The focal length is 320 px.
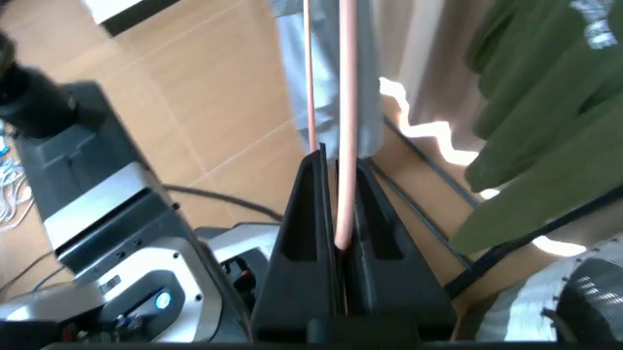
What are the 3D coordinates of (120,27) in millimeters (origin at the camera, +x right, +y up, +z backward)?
(-1046, 817, -1720)

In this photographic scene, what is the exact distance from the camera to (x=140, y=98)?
1.482 m

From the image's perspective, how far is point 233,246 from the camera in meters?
0.828

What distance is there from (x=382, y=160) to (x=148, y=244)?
34.04 inches

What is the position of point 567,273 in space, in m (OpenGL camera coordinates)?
(0.403, -0.154, -0.492)

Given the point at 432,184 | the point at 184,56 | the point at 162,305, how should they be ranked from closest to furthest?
the point at 162,305 < the point at 432,184 < the point at 184,56

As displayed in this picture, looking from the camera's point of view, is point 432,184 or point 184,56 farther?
point 184,56

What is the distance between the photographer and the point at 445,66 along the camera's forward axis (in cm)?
89.1

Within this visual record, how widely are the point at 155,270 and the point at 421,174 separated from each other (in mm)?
908

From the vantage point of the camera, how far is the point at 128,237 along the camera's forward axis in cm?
42.0

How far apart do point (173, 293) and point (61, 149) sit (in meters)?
0.278

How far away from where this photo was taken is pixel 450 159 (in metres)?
1.081

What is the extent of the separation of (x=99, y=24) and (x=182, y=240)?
187.5 centimetres

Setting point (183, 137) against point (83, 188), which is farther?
point (183, 137)

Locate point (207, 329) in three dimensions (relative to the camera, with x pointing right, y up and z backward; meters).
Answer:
(-0.115, -0.173, -0.354)

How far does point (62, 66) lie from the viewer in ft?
5.474

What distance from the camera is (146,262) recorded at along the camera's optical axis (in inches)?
14.93

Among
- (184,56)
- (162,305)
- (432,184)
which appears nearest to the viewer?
(162,305)

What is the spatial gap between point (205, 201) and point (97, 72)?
1.024 meters

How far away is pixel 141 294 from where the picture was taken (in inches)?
14.74

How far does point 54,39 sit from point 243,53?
46.77 inches

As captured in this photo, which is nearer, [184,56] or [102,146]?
[102,146]

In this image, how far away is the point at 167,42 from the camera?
160.9 centimetres
